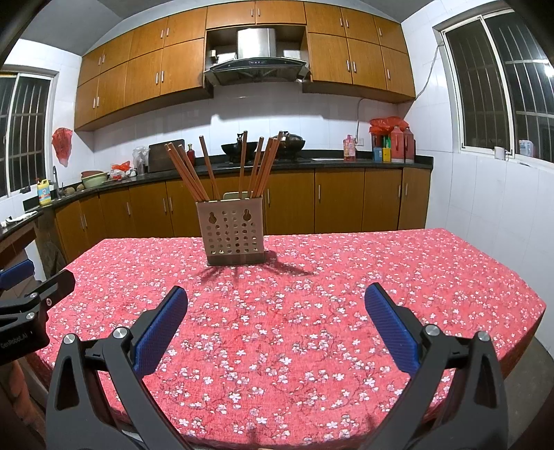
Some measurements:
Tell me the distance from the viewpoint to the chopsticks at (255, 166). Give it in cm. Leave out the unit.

36.1

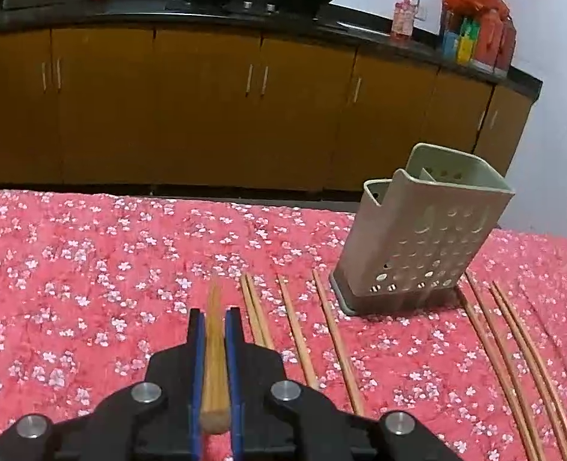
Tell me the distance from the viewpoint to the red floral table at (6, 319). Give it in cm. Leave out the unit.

22.5

